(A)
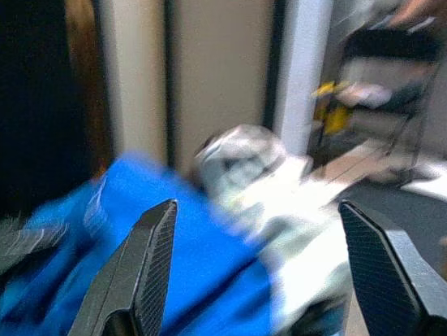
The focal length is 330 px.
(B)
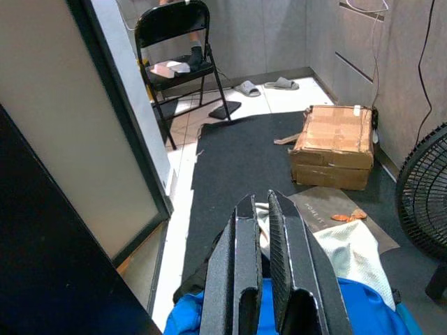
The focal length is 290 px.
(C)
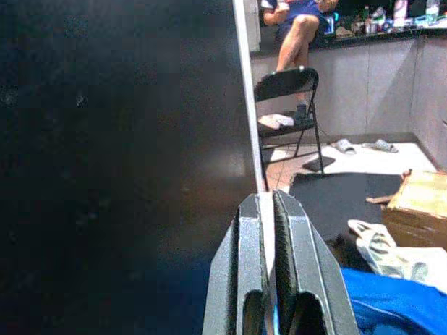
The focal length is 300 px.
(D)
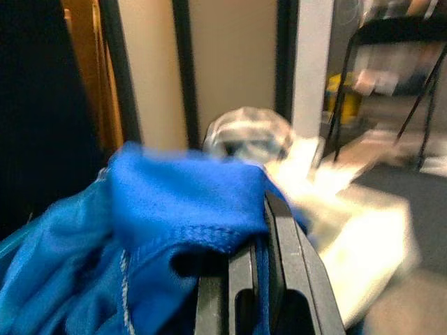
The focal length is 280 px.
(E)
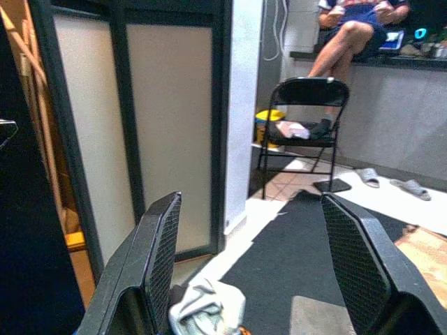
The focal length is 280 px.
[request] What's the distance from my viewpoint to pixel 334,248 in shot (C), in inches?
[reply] 22.1 inches
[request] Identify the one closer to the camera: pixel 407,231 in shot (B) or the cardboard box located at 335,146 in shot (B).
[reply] Pixel 407,231 in shot (B)
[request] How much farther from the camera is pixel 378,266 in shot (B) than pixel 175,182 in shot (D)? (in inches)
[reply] 10.6 inches
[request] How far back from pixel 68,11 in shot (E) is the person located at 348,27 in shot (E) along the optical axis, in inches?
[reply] 35.1 inches
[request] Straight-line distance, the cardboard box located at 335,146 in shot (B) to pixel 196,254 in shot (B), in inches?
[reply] 27.0 inches
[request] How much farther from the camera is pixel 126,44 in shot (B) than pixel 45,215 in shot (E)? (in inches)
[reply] 25.5 inches
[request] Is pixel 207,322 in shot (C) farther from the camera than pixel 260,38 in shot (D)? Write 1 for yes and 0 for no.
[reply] 0
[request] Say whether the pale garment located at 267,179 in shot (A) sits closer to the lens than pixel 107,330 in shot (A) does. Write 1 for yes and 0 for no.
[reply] 0
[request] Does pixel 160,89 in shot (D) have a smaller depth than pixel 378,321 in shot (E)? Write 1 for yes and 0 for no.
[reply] 0
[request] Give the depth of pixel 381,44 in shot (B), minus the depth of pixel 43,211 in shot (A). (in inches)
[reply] 32.4 inches
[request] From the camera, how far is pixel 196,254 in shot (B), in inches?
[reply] 42.1 inches
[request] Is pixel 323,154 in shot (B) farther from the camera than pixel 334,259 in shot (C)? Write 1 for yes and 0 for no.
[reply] 1
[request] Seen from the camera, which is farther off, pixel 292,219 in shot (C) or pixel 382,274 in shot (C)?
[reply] Pixel 382,274 in shot (C)
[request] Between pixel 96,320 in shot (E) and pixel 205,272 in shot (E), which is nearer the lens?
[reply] Pixel 96,320 in shot (E)
